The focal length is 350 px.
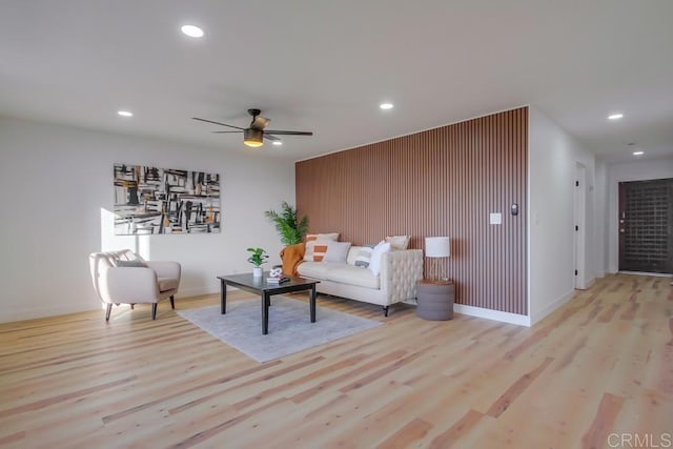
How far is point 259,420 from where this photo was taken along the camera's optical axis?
207 centimetres

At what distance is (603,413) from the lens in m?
2.13

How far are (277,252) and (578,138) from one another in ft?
18.6

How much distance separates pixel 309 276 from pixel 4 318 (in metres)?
3.90

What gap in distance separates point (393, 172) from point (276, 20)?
3.45 metres

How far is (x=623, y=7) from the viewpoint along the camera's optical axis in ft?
7.02

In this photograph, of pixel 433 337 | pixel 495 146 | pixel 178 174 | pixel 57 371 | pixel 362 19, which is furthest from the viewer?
pixel 178 174

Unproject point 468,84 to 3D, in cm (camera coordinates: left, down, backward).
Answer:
(-127, -135, -333)

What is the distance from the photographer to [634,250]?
25.7 ft

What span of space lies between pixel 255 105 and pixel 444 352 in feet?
10.6

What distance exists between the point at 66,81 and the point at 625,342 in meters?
5.87

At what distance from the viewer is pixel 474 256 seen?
4453 millimetres

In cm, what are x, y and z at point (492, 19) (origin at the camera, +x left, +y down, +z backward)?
(-102, -134, -226)

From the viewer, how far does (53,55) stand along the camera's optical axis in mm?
2695

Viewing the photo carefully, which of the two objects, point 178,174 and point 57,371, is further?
point 178,174

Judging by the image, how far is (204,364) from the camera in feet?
9.55

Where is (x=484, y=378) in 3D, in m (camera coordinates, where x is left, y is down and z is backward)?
(-1.12, 1.17, -2.63)

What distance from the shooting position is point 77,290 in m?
4.75

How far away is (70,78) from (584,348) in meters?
5.34

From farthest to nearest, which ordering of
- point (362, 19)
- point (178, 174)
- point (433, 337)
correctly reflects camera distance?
point (178, 174), point (433, 337), point (362, 19)

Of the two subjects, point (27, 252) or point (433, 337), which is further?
point (27, 252)

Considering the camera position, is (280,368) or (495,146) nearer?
(280,368)

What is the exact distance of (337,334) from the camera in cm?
364
